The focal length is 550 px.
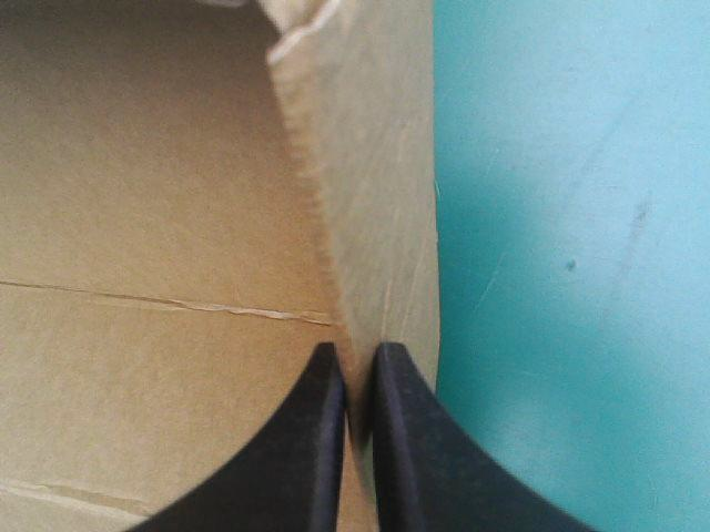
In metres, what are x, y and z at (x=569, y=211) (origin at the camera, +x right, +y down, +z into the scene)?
(0.101, -0.014, 0.258)

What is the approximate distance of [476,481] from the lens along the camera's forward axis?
7.1cm

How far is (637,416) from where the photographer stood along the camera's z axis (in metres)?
0.236

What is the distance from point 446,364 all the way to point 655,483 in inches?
3.87

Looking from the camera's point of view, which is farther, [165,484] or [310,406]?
[165,484]

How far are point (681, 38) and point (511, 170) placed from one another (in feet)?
0.306

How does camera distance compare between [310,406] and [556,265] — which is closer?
[310,406]

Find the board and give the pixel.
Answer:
[377, 222]

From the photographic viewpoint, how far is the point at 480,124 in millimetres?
281

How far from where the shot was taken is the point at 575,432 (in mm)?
245

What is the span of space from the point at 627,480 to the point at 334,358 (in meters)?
0.192

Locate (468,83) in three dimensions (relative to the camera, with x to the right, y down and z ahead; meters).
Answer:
(0.060, -0.082, 0.286)

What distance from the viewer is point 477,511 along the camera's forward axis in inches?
2.48

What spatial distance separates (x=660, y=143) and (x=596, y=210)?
40 mm

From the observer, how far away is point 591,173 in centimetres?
25.7

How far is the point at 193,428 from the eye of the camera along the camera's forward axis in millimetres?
204

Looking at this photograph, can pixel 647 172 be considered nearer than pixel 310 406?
No

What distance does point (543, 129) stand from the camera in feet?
0.881
